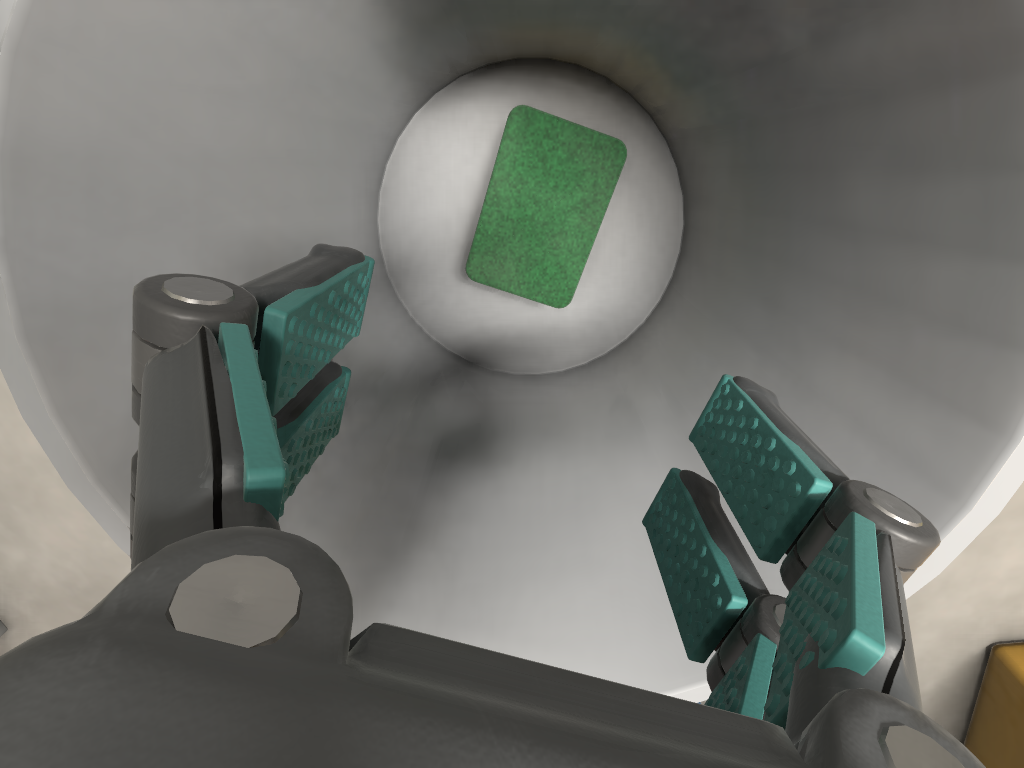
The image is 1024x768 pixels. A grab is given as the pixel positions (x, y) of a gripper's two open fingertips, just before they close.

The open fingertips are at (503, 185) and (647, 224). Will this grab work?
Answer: No

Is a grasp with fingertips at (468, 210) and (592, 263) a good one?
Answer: No

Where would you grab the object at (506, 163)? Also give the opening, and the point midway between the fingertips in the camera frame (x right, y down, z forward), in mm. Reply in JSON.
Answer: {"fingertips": [[469, 183], [610, 232]], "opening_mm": 87, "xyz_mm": [17, -103, 303]}

